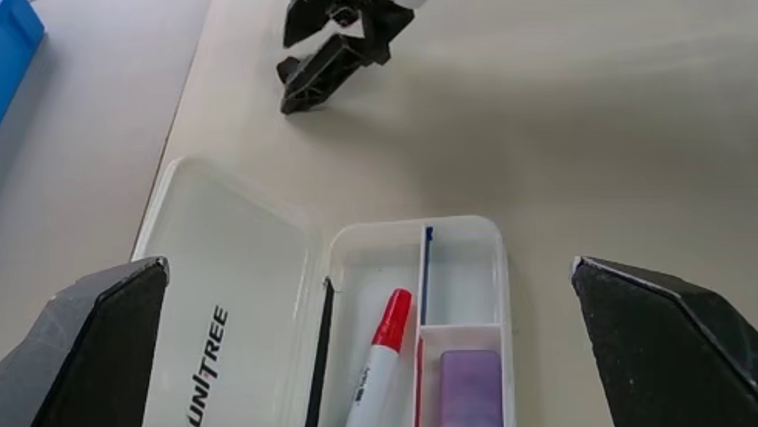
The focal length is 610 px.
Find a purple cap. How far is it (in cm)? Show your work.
Location: (470, 400)
Endpoints: (441, 390), (501, 390)
Span in the image = 501 - 441 = 60 px
Real span ≈ 2.4 cm
Distance = focal length * real span / span in the image = 610 * 2.4 / 60 = 24.4 cm
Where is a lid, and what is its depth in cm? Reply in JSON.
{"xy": [241, 315], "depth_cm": 27.4}
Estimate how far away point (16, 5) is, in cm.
57.2
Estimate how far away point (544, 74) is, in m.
0.36
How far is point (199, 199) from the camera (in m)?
0.28
